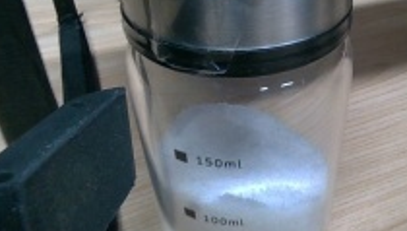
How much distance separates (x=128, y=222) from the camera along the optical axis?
0.099 metres

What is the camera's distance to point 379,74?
134mm

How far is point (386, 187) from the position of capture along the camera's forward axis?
0.100 metres

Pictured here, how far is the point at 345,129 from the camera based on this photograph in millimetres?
116

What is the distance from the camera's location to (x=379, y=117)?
119mm

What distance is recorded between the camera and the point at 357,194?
0.099m

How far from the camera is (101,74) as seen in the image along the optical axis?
0.461 feet

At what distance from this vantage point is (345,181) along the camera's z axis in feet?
0.335
